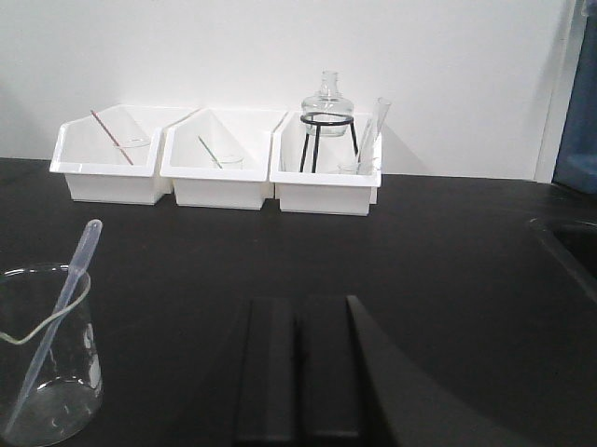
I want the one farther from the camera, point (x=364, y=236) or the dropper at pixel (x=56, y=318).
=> Point (x=364, y=236)
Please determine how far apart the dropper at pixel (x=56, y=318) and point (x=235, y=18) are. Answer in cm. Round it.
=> 63 cm
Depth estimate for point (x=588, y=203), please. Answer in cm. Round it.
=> 72 cm
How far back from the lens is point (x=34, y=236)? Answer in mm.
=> 581 mm
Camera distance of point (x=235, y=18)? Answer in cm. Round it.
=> 77 cm
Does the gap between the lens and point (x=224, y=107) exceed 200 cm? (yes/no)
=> No
